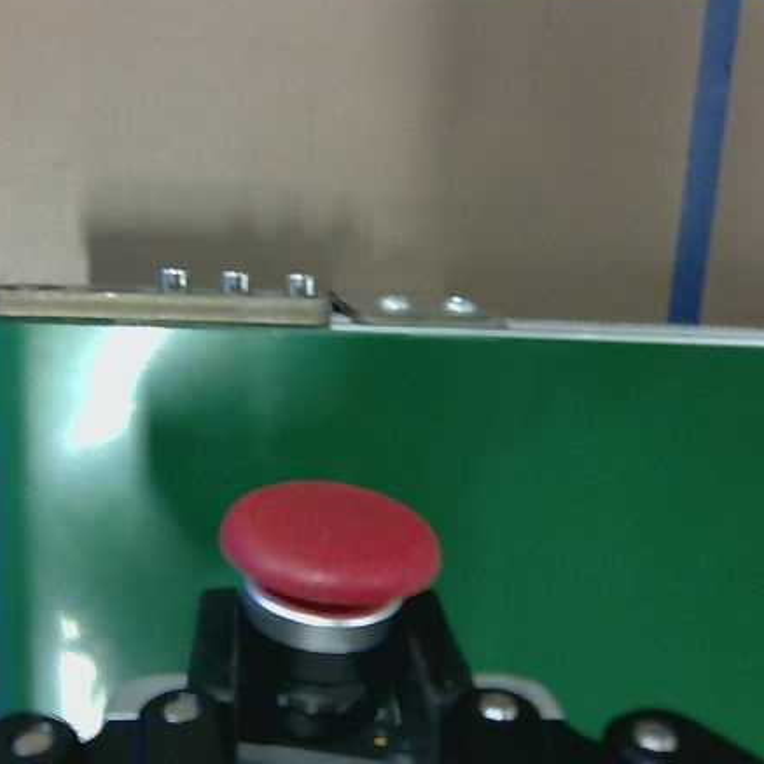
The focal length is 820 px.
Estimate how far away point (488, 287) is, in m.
0.255
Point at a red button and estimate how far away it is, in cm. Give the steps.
Position in the image: (329, 546)
Edge pixels: (225, 521), (435, 573)
Apparent span = sqrt((435 - 225)^2 + (573 - 521)^2) = 216 px
True span ≈ 3.9 cm
Distance = focal length * true span / apparent span = 820 * 3.9 / 216 = 14.8 cm
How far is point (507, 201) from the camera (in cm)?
25.0
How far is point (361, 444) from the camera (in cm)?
20.4
